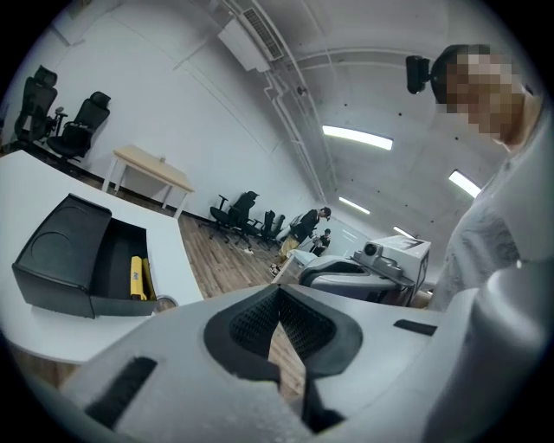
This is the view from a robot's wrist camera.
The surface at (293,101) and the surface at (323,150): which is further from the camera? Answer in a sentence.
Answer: It would be the surface at (323,150).
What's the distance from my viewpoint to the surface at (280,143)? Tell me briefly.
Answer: Somewhere near 2.85 m.
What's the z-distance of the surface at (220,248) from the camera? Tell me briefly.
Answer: 2.06 m or so.
